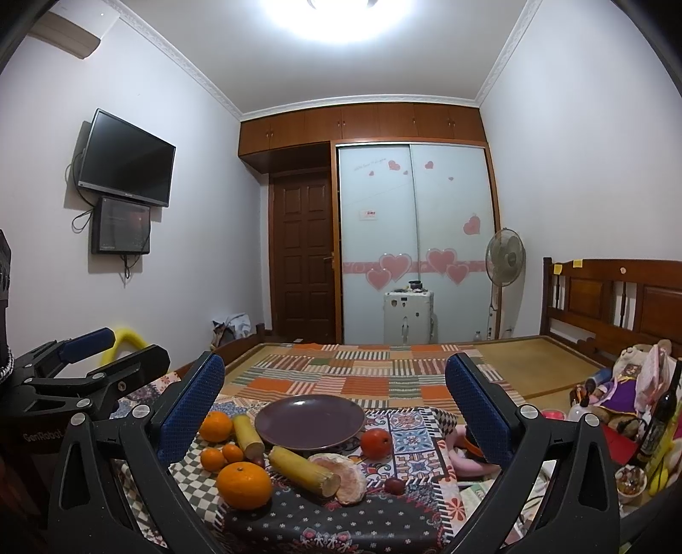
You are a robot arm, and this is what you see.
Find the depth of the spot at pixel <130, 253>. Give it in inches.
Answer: 44.6 inches.
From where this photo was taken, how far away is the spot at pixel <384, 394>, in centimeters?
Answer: 90.8 centimeters.
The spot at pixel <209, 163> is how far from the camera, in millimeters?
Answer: 1960 millimeters.
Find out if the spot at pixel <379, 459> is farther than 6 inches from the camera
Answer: Yes.
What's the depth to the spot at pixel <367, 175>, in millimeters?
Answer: 2288 millimeters.
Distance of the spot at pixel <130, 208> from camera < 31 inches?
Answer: No.
